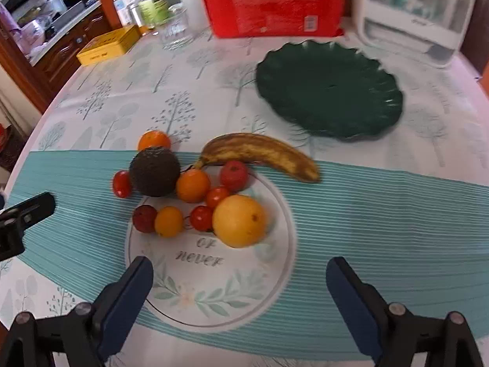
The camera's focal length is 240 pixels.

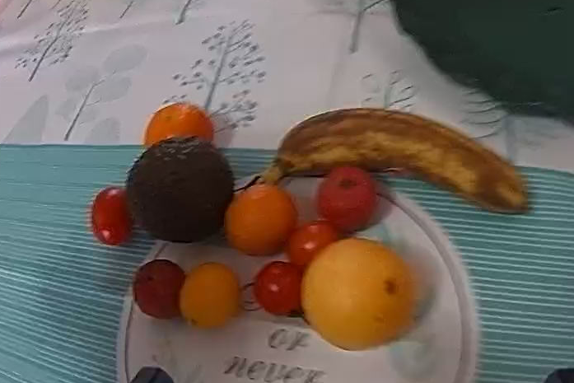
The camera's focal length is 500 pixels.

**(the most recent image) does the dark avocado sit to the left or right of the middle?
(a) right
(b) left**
b

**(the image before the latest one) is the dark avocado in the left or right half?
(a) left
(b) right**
a

